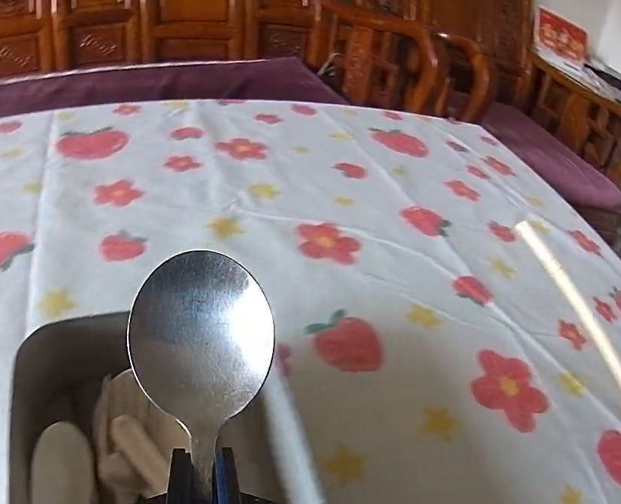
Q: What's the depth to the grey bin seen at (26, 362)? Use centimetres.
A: 18.0 cm
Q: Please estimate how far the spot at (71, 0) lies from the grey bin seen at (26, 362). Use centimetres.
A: 113.0 cm
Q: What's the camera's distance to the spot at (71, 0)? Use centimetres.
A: 94.8 cm
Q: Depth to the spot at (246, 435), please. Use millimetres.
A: 231 mm
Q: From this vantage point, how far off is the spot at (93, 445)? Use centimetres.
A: 19.2 cm
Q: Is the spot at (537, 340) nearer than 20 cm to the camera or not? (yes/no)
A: no
